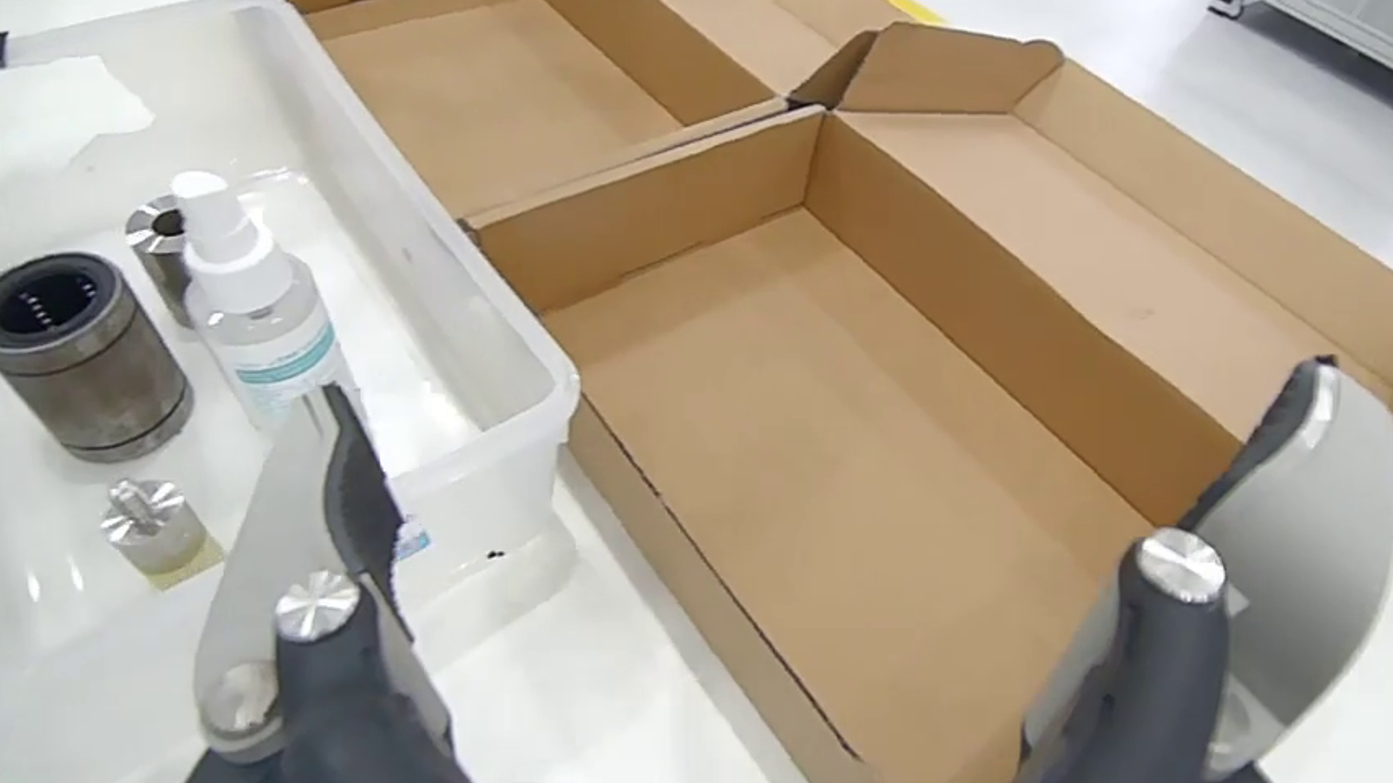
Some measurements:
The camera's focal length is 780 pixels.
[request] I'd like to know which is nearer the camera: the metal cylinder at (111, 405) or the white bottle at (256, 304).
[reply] That's the white bottle.
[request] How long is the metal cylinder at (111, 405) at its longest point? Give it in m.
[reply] It measures roughly 0.084 m.
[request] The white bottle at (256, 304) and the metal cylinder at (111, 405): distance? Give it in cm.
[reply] Roughly 10.1 cm.
